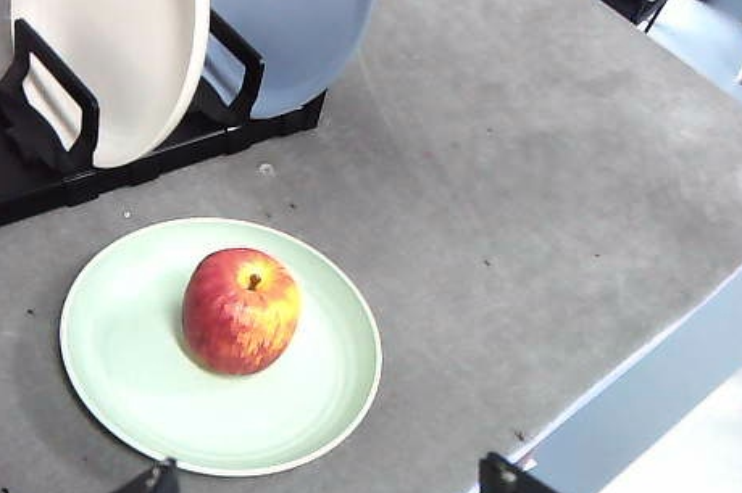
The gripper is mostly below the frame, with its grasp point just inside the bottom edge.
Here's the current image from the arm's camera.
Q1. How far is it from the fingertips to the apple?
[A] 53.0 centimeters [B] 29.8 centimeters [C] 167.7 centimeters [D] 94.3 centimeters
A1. [B] 29.8 centimeters

